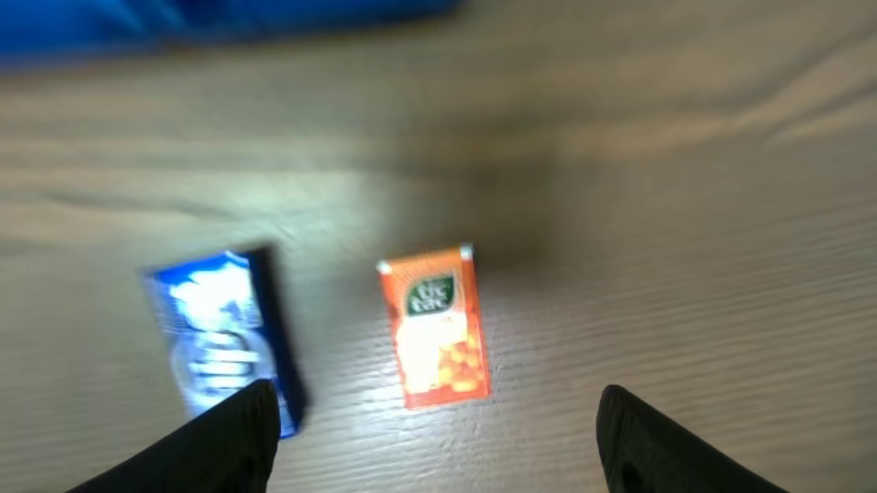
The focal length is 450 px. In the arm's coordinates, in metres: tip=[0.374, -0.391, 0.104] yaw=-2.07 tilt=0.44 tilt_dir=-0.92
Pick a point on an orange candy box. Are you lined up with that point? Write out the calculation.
Orange candy box: at (430, 293)
Spot straight below the gripper: (401, 316)
Offset right in the image ≈ 0.012 m
Offset up in the image ≈ 0.010 m
Image right, in the arm's axes = (cos(yaw), sin(yaw)) = (cos(-2.07), sin(-2.07)) = (-0.479, -0.878)
Image up, in the arm's axes = (-sin(yaw), cos(yaw)) = (0.878, -0.479)
Move = offset right × image right + offset up × image up = 0.012 × (-0.479, -0.878) + 0.010 × (0.878, -0.479) = (0.003, -0.015) m
Target = tip + move = (0.374, -0.391) + (0.003, -0.015) = (0.377, -0.406) m
Distance to move = √(0.003² + (-0.015)²) = 0.015 m
Lined up (within 0.02 m)? 0.015 < 0.02, so yes
